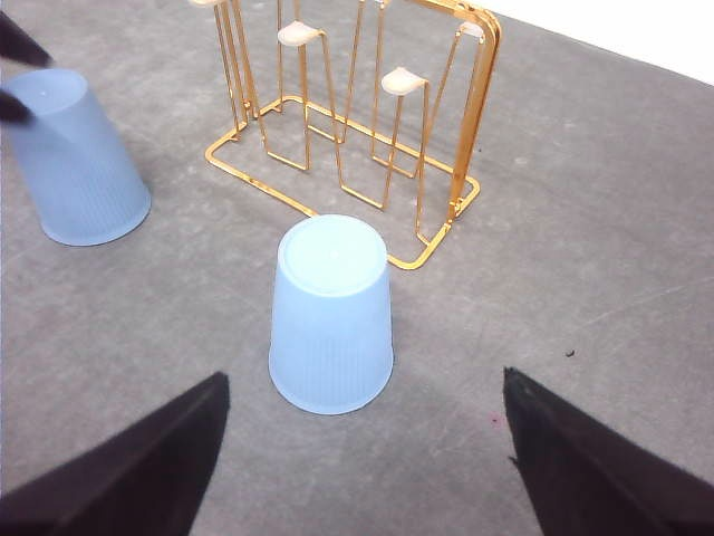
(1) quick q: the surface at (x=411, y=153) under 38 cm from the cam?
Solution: No
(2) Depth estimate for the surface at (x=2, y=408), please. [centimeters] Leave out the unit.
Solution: 30.7
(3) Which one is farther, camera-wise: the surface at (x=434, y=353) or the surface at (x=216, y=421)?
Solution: surface at (x=434, y=353)
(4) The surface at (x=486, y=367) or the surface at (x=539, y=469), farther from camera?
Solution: surface at (x=486, y=367)
